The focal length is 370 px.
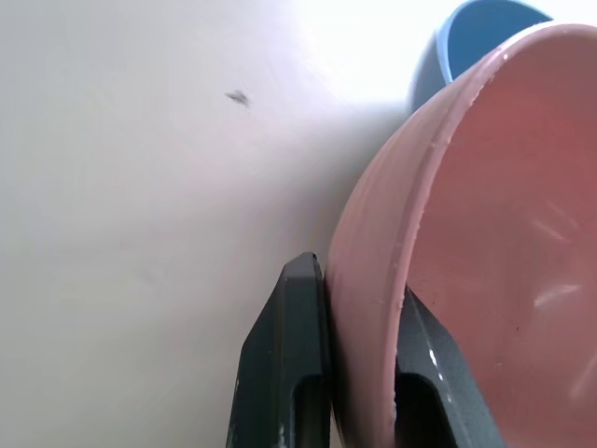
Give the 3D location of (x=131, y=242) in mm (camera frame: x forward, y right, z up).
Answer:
(148, -66, -7)

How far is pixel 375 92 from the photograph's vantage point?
0.755 feet

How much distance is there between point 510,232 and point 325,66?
0.469 feet

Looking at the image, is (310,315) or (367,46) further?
(367,46)

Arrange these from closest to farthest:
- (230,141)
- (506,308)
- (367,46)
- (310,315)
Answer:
1. (310,315)
2. (506,308)
3. (230,141)
4. (367,46)

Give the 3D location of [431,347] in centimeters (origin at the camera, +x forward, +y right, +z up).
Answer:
(6.2, 2.3, -2.1)

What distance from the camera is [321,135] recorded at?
0.666 feet

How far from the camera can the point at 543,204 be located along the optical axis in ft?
0.467

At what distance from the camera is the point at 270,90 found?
20.1 cm

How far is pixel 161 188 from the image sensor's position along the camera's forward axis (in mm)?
161

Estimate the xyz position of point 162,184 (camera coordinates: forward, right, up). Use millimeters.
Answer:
(162, -58, 18)

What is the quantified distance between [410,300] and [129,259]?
0.382 feet

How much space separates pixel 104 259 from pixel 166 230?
0.026 metres

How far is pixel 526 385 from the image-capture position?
5.67 inches

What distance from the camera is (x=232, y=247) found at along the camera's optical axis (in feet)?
0.533

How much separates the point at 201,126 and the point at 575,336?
186 mm

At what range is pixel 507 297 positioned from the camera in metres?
0.146

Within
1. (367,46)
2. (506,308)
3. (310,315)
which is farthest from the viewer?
(367,46)

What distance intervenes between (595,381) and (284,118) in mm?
180

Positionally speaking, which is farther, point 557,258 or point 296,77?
point 296,77

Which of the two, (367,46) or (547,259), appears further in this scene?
(367,46)

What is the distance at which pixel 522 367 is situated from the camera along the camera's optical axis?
0.476 feet

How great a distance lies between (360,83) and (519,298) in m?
0.152
